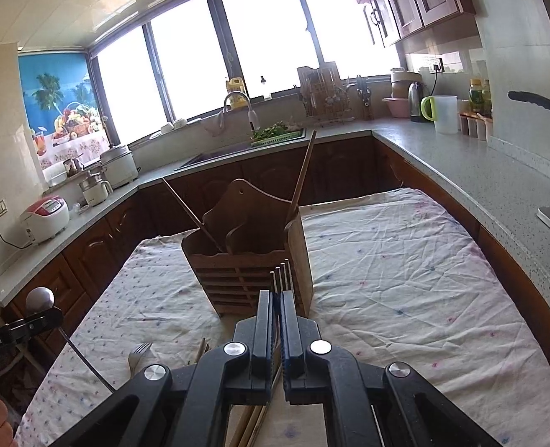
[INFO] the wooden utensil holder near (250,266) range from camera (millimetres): 305
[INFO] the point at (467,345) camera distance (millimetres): 211
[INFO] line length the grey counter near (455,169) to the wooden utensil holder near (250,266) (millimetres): 552
